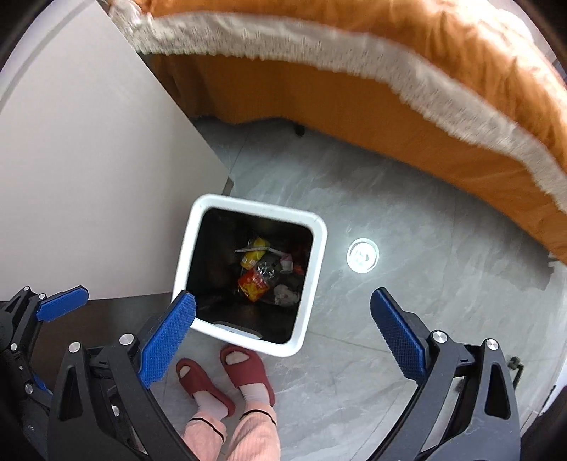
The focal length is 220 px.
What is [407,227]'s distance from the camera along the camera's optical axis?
0.567m

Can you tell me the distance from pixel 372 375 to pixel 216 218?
1.984ft

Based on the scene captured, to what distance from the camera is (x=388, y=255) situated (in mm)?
561

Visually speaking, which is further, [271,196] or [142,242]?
[271,196]

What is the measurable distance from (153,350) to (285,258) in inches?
18.27

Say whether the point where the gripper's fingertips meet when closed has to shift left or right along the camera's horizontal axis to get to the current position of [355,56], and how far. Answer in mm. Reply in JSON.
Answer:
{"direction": "right", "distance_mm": 106}

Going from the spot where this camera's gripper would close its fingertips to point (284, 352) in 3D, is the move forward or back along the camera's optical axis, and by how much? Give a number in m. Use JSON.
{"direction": "forward", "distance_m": 0.146}

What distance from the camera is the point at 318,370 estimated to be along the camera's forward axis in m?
0.528

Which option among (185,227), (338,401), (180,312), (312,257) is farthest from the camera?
(338,401)

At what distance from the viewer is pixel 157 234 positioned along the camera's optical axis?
0.351 m

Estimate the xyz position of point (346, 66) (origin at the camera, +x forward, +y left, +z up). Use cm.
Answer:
(25.5, -10.0, 26.0)

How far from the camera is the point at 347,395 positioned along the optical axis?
503 mm

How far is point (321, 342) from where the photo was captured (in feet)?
1.779

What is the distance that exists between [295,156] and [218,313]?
1.613 feet

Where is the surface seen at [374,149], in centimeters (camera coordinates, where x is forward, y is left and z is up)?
(48.9, -23.3, 21.3)

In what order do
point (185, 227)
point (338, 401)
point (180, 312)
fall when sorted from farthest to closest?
1. point (338, 401)
2. point (185, 227)
3. point (180, 312)

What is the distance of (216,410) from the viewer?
0.464m

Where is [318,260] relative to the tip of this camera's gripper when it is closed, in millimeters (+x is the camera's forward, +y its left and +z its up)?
(161, -47, 0)

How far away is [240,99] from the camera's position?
0.441 m

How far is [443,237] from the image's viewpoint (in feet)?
1.792

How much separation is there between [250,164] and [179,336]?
625mm

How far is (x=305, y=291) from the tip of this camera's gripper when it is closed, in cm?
16.6

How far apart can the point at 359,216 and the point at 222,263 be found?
38.9 centimetres

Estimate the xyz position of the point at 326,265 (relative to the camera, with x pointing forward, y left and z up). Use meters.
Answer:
(0.577, -0.120, -0.087)

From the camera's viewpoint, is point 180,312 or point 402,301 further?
point 402,301

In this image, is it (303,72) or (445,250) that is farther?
(445,250)

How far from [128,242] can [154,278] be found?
0.389ft
